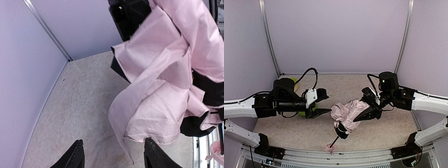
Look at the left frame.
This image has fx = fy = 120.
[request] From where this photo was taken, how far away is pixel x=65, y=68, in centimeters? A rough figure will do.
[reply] 81 centimeters.
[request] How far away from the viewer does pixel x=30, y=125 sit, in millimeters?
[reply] 565 millimeters.
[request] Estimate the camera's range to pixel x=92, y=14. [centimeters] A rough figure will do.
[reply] 63 centimeters.
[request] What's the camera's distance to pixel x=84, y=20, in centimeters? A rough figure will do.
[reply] 67 centimeters.
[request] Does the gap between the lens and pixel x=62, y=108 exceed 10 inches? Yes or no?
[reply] Yes.
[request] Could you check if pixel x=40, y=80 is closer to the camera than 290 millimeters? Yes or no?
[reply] No.
